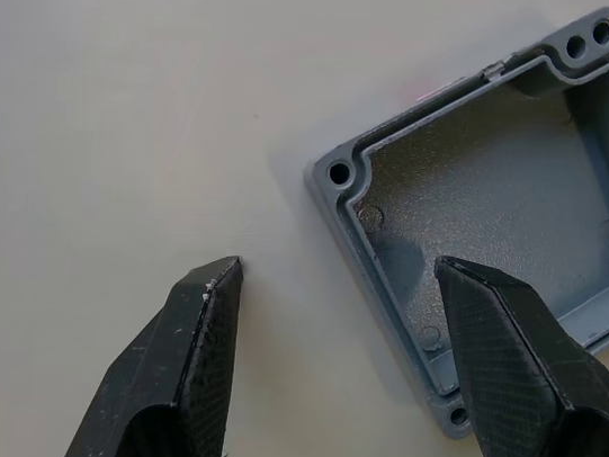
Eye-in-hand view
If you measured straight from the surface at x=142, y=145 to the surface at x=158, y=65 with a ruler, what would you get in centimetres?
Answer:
Just about 1.8 cm.
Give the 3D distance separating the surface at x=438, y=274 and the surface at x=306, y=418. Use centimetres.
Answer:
4.6 cm
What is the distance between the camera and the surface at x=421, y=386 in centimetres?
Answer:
Estimated at 10.5 cm.
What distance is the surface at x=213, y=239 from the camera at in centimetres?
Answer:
Estimated at 10.2 cm.
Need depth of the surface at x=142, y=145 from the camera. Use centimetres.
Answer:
About 9.8 cm from the camera.
